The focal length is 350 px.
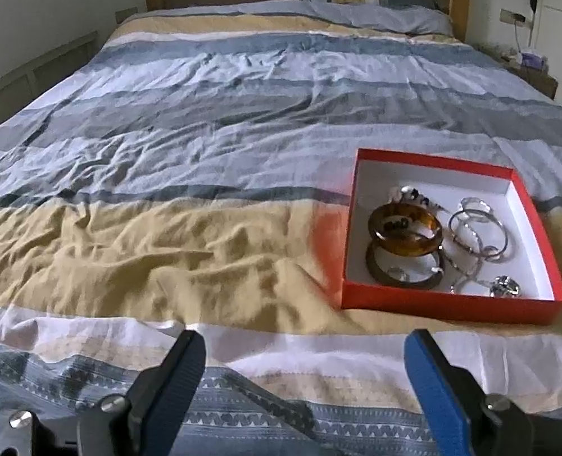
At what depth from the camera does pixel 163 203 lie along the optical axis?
389 mm

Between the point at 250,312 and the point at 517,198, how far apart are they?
33.0 centimetres

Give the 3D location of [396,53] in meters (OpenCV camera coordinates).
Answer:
(0.362, -0.569, 0.970)

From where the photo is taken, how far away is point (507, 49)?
5.122ft

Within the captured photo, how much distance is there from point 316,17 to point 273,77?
0.893m

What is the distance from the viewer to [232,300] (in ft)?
0.904

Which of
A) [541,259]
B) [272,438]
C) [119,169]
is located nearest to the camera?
[272,438]

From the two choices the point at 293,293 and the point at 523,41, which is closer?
the point at 293,293

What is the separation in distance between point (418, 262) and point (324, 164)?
191 mm

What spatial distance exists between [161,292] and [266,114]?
1.250ft

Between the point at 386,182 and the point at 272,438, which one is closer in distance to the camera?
the point at 272,438

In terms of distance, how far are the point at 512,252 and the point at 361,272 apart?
0.562 ft

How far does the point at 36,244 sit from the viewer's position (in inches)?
13.78

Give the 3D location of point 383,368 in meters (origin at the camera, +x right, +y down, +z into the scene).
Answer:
(0.070, 0.098, 0.220)

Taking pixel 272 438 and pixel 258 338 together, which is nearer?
pixel 272 438

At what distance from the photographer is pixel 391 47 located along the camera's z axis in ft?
3.406

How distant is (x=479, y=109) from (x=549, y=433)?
2.268 ft

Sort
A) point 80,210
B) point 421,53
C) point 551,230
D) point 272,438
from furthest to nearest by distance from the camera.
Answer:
point 421,53
point 80,210
point 551,230
point 272,438

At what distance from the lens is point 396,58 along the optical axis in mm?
907

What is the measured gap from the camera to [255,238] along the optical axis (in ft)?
1.087

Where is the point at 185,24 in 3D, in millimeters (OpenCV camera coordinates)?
(-454, -937, 1349)

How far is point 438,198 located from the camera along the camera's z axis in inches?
14.76

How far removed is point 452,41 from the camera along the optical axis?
4.090 ft
